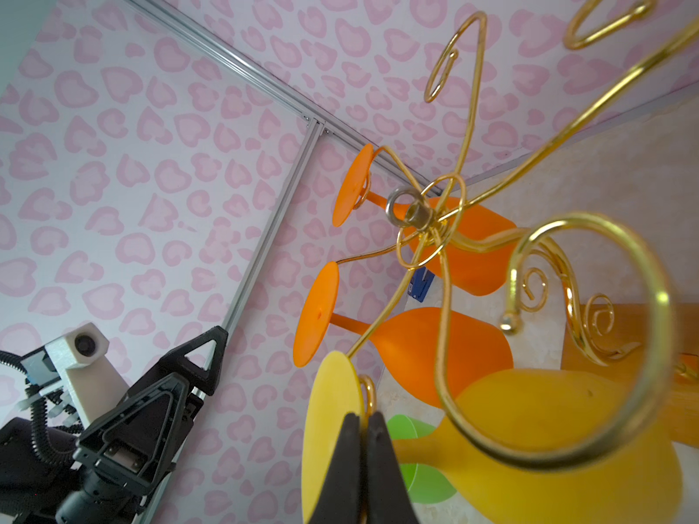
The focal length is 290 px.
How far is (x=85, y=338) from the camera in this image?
275 millimetres

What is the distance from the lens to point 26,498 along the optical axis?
0.841ft

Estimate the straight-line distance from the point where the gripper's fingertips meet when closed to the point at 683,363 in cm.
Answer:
35.1

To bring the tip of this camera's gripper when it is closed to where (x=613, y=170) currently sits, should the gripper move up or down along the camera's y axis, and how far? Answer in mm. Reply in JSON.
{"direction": "up", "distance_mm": 176}

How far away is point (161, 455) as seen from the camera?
0.233 metres

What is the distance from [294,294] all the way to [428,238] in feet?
2.101

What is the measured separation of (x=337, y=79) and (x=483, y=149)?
0.360 m

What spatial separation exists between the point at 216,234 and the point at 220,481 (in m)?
0.548

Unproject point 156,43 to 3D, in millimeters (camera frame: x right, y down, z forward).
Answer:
(-429, -453, 671)

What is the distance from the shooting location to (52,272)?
0.611 metres

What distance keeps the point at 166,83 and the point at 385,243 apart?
2.097 feet

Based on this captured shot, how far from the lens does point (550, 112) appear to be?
0.505m

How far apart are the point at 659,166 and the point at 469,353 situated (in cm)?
37.5

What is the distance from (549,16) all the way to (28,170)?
3.081ft

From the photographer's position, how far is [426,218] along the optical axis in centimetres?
16.1

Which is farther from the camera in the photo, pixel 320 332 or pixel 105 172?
pixel 105 172

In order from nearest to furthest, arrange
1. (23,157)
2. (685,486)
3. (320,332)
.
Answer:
(320,332)
(685,486)
(23,157)

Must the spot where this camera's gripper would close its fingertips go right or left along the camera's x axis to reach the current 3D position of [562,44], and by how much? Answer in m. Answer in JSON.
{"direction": "right", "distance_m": 0.304}

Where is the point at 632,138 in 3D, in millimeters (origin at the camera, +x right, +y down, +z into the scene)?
(405, -165, 403)

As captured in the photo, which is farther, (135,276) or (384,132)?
(384,132)

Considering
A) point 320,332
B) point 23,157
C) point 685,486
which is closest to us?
point 320,332

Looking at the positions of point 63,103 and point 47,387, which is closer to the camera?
point 47,387

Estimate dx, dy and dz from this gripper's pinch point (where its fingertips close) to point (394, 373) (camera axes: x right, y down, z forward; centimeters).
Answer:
(3.3, 3.4, 14.2)

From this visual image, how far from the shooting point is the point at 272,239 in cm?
73.1

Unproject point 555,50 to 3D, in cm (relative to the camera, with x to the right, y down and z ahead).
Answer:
(30.0, -28.7, 41.6)

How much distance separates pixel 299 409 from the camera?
77.0 cm

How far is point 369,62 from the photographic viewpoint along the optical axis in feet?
1.895
